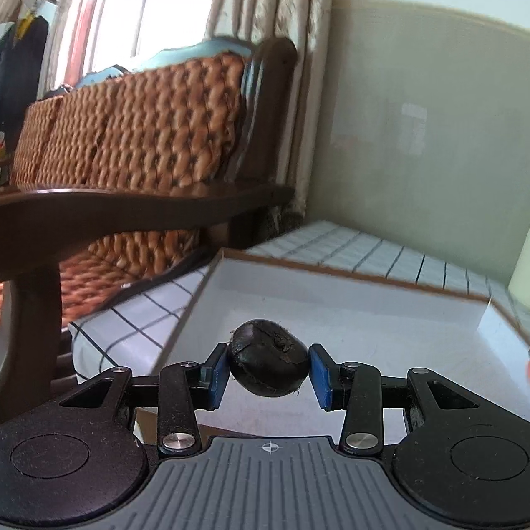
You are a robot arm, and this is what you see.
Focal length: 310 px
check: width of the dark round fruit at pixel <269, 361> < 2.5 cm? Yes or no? No
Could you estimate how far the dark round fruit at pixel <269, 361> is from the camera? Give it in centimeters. Approximately 12.5 cm
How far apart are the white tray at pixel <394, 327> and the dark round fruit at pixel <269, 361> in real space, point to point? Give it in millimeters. Approximately 227 mm
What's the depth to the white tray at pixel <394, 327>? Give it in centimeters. Approximately 30.9 cm
